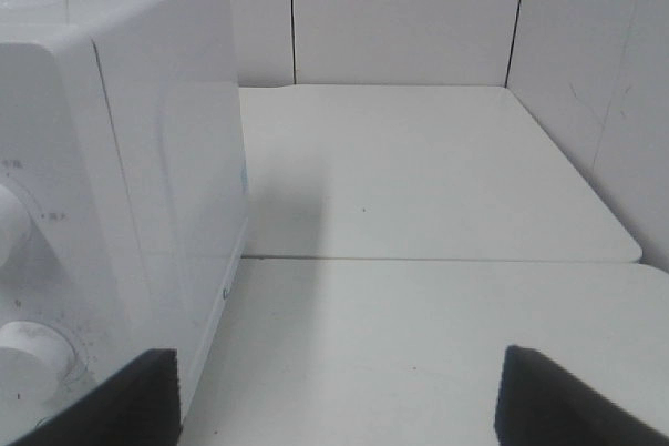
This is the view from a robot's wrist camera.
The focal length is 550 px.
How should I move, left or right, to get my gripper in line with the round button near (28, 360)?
Left, judging by the image.
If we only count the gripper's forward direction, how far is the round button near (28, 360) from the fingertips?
The round button near (28, 360) is 11.4 cm ahead.
